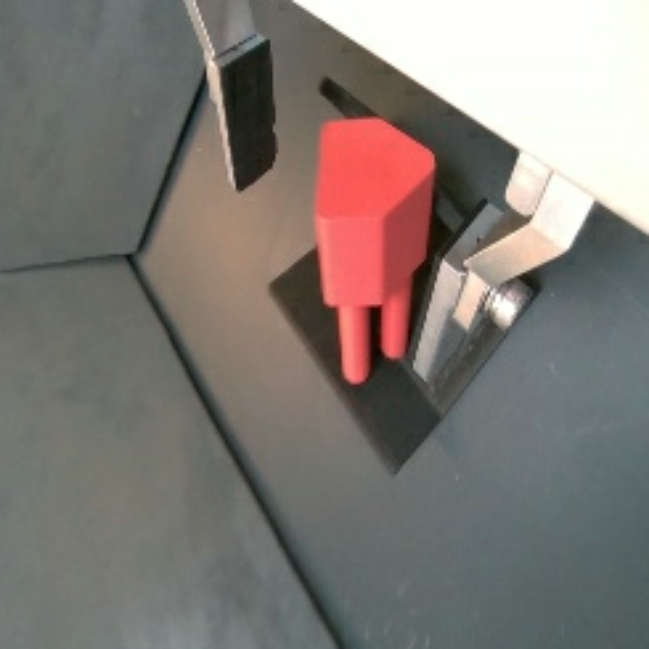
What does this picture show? A red block with two prongs stands upright over a dark base on a grey surface, with metal gripper parts close by.
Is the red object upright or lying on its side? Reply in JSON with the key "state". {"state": "upright"}
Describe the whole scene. A red angular piece with two round prongs pointing down stands over a black base on a dark grey surface. Metal brackets and a dark-padded finger are near it, and a pale panel covers the upper right corner. Grey panels with dark seams between them fill the left side.
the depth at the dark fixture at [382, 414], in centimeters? 24.4
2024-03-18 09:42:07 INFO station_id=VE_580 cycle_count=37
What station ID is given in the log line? VE_580
